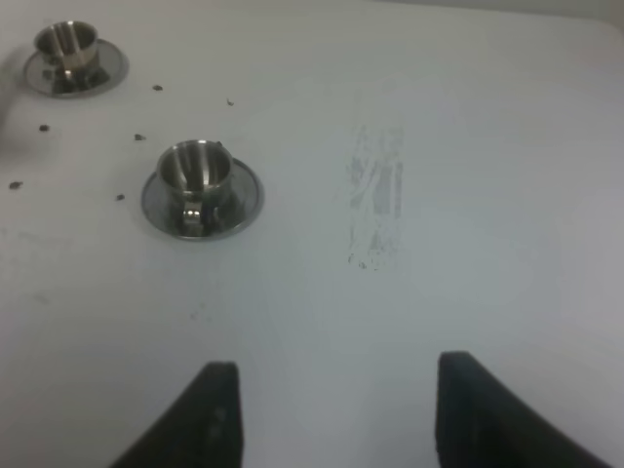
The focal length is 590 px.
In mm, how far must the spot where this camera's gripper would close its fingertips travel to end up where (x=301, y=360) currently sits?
269

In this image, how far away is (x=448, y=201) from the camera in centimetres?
47.8

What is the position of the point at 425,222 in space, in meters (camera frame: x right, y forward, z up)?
(0.091, 0.462, 0.012)

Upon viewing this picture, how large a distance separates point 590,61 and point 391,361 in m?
0.413

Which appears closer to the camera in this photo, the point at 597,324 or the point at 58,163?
the point at 597,324

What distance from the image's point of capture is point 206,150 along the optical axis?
1.488ft

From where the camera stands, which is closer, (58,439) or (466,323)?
(58,439)

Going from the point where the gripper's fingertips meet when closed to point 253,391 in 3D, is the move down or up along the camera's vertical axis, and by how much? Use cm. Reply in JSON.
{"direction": "down", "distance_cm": 6.6}

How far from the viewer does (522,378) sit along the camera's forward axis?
1.246 feet

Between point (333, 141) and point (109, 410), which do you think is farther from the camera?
point (333, 141)

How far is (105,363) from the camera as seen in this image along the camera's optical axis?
0.380m

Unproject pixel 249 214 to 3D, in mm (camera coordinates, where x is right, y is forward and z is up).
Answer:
(-48, 458, 18)

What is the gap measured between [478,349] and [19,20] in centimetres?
57.6

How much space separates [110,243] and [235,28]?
305mm

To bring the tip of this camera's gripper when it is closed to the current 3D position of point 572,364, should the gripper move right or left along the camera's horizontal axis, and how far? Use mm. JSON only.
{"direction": "right", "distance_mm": 43}

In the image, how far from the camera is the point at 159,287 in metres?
0.419

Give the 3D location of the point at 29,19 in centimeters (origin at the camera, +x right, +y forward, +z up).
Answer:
(-30.1, 63.7, 23.5)

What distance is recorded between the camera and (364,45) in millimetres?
618

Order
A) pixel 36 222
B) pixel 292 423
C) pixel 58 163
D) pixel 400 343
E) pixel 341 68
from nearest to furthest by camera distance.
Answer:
pixel 292 423 < pixel 400 343 < pixel 36 222 < pixel 58 163 < pixel 341 68

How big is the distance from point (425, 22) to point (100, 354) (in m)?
0.484

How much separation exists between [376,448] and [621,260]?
24.0cm

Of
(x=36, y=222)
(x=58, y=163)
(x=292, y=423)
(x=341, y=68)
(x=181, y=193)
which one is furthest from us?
(x=341, y=68)

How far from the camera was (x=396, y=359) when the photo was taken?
386 millimetres

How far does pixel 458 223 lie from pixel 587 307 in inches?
4.27

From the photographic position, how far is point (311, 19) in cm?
64.9

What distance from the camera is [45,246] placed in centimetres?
44.0

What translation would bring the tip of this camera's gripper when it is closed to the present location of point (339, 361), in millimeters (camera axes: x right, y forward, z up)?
(15, 264, -50)
